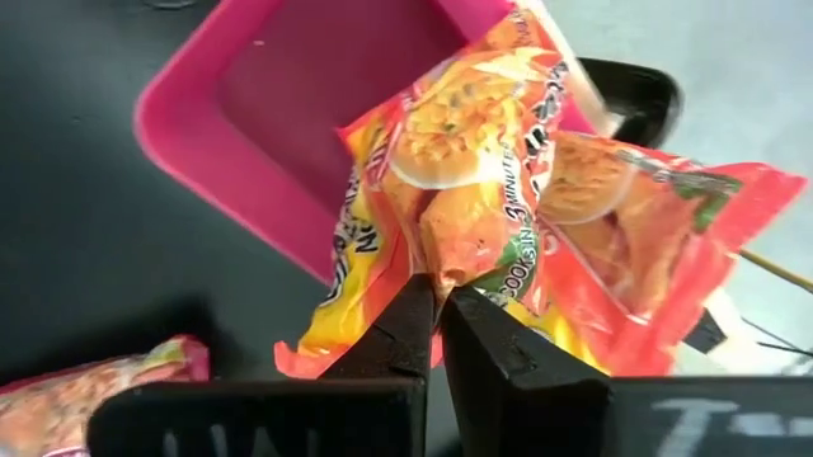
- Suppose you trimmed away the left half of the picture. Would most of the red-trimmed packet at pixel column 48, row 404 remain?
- No
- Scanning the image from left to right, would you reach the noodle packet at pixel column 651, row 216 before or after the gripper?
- After
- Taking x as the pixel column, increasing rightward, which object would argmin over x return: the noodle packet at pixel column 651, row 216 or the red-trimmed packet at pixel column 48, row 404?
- The red-trimmed packet
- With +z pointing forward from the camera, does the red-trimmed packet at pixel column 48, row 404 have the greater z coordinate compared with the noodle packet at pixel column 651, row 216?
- Yes
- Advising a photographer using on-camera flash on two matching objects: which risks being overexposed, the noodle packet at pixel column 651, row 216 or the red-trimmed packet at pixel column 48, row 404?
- The noodle packet
